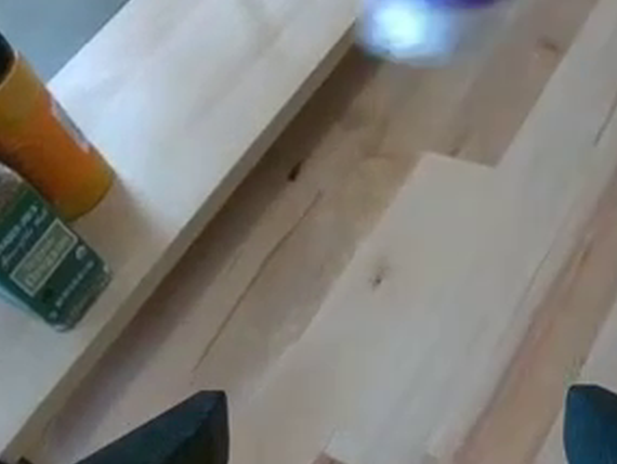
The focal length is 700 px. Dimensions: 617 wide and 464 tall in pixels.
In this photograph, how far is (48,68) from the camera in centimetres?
234.2

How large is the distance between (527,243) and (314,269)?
11.2 centimetres

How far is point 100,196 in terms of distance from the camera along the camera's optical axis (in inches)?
16.00

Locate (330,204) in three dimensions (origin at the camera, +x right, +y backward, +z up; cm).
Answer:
(1.3, -41.0, 1.5)

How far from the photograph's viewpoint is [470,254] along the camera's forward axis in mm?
357

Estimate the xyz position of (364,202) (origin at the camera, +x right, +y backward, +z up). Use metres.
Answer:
(0.032, -0.401, 0.016)

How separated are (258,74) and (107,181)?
0.11 meters

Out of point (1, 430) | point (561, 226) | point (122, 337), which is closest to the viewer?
point (1, 430)

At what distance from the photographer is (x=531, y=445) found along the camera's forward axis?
28.7 centimetres

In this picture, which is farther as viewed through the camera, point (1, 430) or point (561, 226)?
point (561, 226)

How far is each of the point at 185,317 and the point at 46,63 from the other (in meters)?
2.21

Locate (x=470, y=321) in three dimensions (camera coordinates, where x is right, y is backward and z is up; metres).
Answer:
(0.078, -0.333, -0.043)

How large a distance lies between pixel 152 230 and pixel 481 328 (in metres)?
0.18

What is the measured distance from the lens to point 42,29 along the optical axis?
2542 mm

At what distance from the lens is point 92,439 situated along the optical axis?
36.3 centimetres

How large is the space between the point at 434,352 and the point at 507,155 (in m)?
0.13

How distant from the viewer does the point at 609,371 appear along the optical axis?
0.29 m

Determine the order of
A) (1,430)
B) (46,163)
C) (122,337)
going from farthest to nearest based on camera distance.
1. (122,337)
2. (46,163)
3. (1,430)

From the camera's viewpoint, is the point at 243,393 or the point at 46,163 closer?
the point at 243,393

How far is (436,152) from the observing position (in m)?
0.41

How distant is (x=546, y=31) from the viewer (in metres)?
0.44

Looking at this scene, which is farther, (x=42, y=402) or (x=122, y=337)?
(x=122, y=337)

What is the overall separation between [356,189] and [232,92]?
9.5 cm
